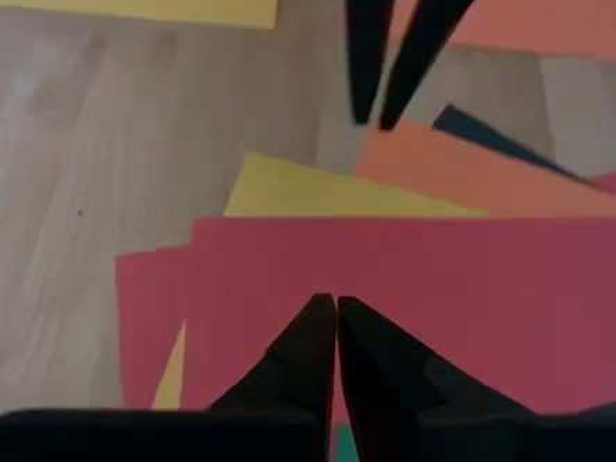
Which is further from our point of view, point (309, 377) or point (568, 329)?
point (568, 329)

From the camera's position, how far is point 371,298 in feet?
0.702

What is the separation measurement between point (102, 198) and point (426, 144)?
173mm

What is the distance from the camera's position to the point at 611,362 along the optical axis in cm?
21.3

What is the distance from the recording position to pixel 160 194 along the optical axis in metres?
0.226

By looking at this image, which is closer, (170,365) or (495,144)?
(170,365)

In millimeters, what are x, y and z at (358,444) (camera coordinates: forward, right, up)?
(86, 10, -41)

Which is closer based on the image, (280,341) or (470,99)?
(280,341)

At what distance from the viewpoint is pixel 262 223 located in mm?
224

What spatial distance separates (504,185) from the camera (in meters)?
0.244

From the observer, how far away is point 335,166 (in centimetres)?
24.1

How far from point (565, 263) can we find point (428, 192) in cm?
7.6

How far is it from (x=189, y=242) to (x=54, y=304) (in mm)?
66

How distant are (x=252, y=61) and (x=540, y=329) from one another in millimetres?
210

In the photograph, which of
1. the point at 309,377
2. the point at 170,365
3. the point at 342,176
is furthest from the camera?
the point at 342,176

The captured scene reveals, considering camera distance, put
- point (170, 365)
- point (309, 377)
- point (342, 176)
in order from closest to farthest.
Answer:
1. point (309, 377)
2. point (170, 365)
3. point (342, 176)

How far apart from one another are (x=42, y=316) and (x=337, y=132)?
0.172 meters

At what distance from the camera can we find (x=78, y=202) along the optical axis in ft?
0.724

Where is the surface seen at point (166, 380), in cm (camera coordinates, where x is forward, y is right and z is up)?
(19.1, -6.2, -6.5)

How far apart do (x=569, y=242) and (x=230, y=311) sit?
176 mm

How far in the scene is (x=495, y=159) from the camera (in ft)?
0.822

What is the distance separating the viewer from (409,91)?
13.0 cm

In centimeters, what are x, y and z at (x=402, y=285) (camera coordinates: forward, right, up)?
(21.8, 4.5, -2.6)
